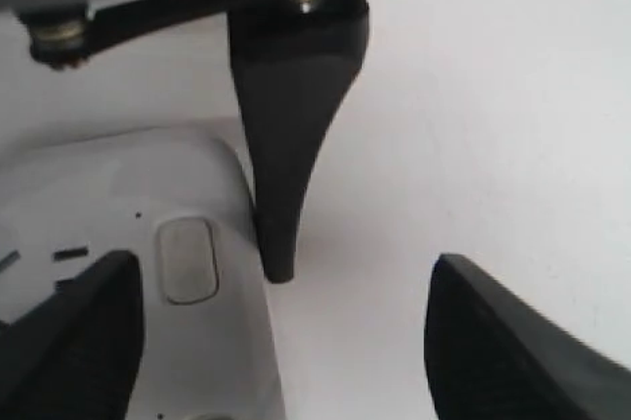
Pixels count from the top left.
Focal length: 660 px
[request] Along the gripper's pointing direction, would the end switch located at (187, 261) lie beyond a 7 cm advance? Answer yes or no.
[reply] No.
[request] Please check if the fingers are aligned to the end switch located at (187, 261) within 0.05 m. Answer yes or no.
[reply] Yes.
